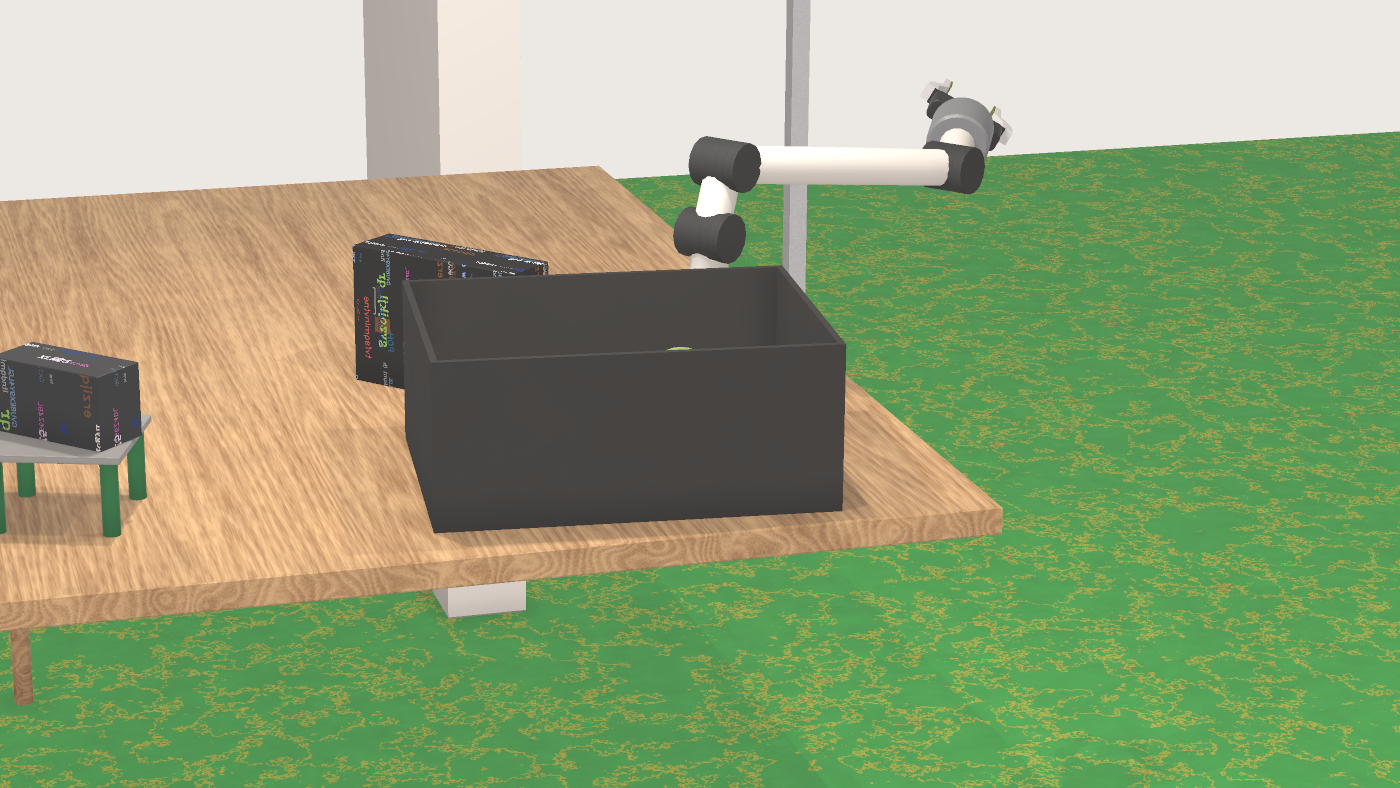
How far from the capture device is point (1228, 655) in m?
4.77

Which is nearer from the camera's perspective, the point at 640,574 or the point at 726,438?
the point at 726,438

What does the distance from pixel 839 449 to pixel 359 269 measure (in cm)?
66.5

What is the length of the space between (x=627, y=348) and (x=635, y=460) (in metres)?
0.30

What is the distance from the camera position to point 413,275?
3.33m

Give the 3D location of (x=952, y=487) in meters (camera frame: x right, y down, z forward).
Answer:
(0.253, 0.094, 3.071)

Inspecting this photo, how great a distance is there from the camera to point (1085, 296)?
678.1 cm

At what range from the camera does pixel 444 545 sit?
2899 mm

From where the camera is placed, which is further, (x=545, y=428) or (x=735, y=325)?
(x=735, y=325)

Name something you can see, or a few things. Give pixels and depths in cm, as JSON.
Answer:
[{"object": "box", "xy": [69, 396], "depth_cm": 289.8}]

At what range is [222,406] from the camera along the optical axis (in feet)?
10.86

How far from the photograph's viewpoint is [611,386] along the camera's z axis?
2920mm

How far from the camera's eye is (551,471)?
2934mm

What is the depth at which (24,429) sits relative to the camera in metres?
2.94

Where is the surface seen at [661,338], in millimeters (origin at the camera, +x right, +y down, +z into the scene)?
(-40, -58, 3224)

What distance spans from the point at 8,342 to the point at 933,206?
4.28 metres

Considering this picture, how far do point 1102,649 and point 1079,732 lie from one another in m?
0.33
